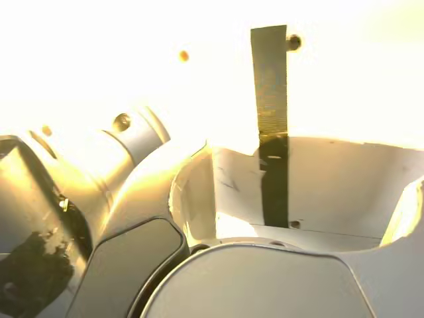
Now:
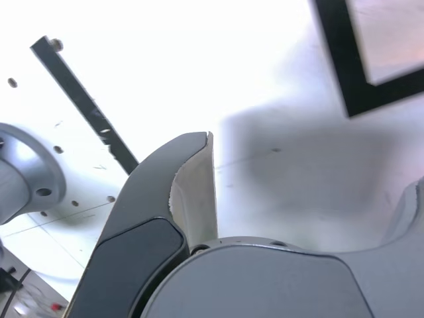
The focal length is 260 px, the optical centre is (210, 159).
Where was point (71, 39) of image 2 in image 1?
[321, 47]
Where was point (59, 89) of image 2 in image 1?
[250, 93]
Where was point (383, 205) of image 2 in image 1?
out of view
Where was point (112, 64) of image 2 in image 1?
[353, 99]
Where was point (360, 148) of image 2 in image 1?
out of view
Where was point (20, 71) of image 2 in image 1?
[208, 50]
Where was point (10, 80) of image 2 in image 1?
[183, 53]
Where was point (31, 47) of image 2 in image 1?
[252, 30]
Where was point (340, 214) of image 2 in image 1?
out of view
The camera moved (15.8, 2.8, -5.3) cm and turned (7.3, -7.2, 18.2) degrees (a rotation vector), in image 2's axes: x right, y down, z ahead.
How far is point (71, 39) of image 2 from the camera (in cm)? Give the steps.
In image 1: (321, 47)
Lens distortion: small
Without the rotation = (321, 47) rotated by (-7.3, 7.2, -18.2) degrees = (318, 46)
Disparity in x = 318 − 71 = 247 px
Pixels from centre = 318 − 210 = 108 px
Depth = (focal length × move right − pixels from centre × move ahead) ÷ disparity = (260 × 15.8 − 108 × (-5.3)) ÷ 247 = (4108 − (-572.4)) ÷ 247 = 4680.4 ÷ 247 = 18.9 cm
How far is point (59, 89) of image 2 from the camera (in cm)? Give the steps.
In image 1: (250, 93)
Lens distortion: small
Without the rotation = (250, 93) rotated by (-7.3, 7.2, -18.2) degrees = (265, 112)
Disparity in x = 265 − 59 = 206 px
Pixels from centre = 265 − 210 = 55 px
Depth = (focal length × move right − pixels from centre × move ahead) ÷ disparity = (260 × 15.8 − 55 × (-5.3)) ÷ 206 = (4108 − (-291.5)) ÷ 206 = 4399.5 ÷ 206 = 21.4 cm
